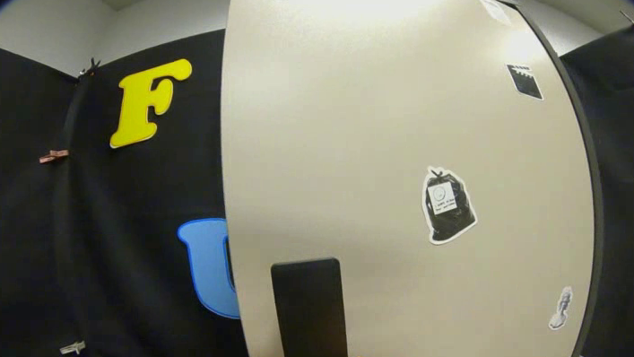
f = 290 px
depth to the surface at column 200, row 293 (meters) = 0.602
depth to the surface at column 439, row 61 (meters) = 0.190
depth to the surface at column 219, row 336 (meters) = 0.596
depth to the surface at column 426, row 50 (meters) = 0.190
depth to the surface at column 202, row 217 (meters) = 0.665
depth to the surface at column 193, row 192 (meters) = 0.683
